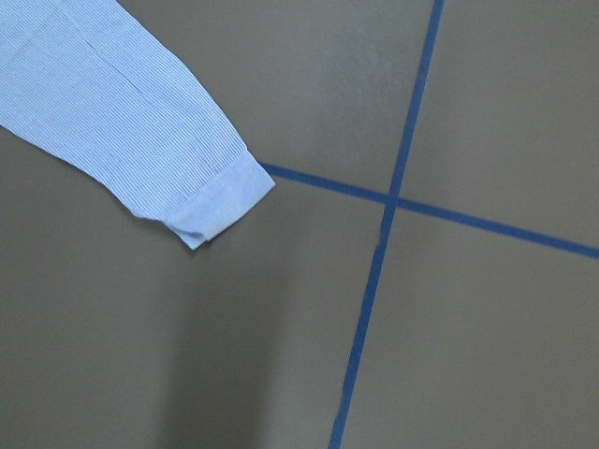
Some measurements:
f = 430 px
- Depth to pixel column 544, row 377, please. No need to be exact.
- about 40 cm
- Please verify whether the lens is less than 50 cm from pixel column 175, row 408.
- yes
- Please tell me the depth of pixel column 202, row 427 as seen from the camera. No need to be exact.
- about 39 cm
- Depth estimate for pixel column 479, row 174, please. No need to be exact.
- about 42 cm
